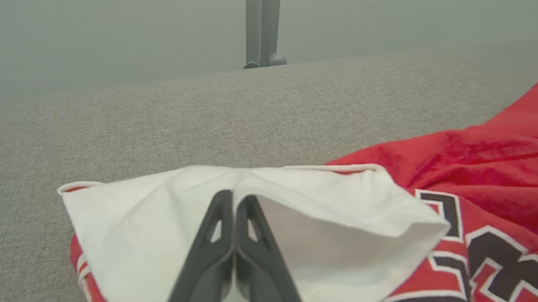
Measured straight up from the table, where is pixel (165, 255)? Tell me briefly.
It's 6 cm up.
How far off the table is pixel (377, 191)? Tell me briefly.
Its height is 7 cm.
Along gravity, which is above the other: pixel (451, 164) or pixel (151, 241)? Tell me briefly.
Pixel (151, 241) is higher.
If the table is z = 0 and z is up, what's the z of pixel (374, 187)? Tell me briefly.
Its height is 6 cm.
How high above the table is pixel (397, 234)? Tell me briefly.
Its height is 7 cm.
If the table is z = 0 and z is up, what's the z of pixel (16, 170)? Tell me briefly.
It's 0 cm up.
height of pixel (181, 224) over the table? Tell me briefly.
It's 6 cm up.
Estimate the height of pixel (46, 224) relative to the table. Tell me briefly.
Its height is 0 cm.
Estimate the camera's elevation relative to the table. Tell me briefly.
The camera is at 16 cm.
